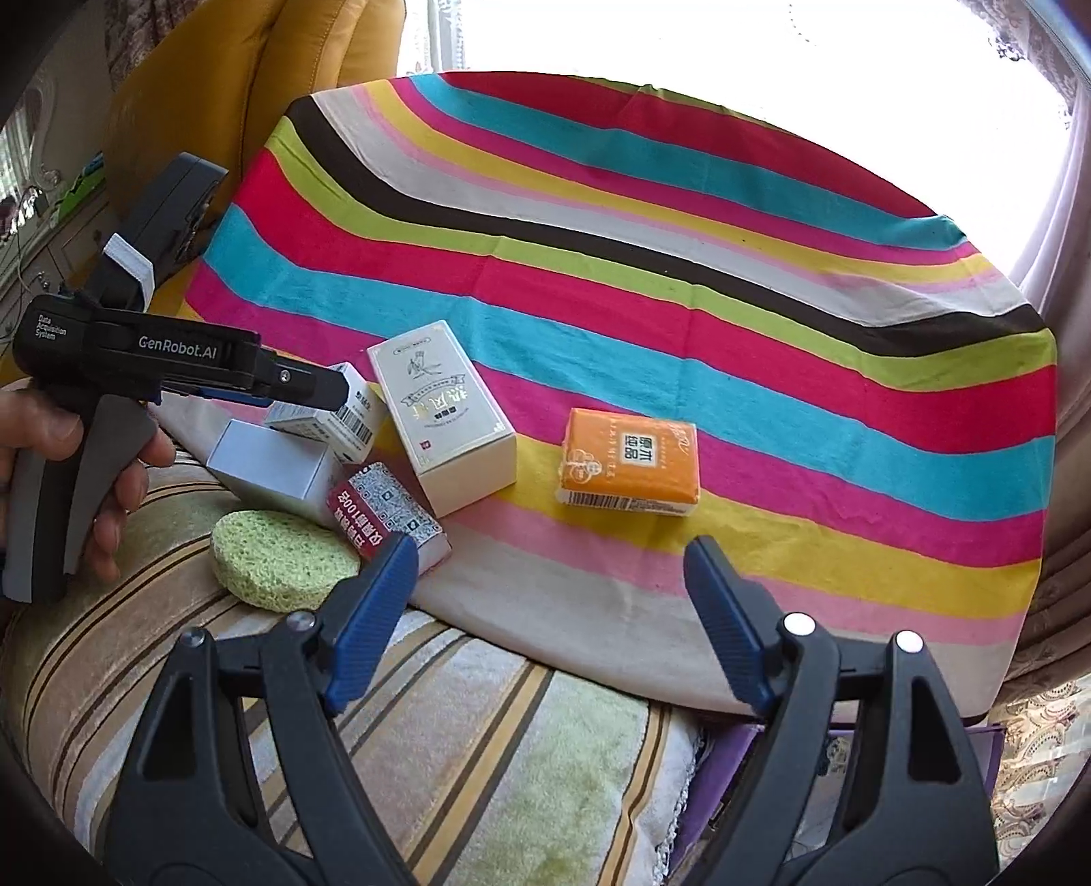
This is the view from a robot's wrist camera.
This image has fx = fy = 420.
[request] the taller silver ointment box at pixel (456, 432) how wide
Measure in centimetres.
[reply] 5.0 centimetres
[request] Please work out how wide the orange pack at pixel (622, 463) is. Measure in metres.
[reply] 0.053 metres
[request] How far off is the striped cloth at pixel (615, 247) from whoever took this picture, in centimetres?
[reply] 39.6 centimetres
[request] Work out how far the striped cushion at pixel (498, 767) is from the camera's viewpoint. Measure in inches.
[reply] 4.4 inches
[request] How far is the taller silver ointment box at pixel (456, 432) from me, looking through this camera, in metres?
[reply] 0.195 metres
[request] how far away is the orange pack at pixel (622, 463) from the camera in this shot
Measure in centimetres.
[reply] 21.6 centimetres
